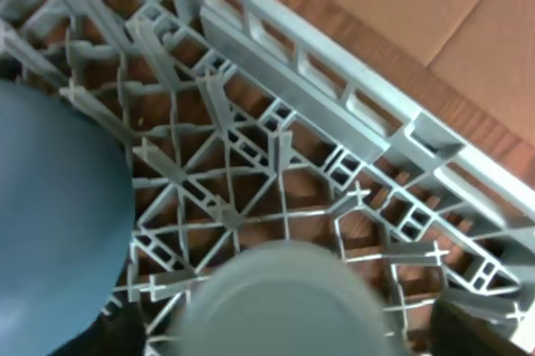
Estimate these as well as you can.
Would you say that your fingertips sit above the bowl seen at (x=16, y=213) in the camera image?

no

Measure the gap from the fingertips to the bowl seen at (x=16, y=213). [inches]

5.7 inches

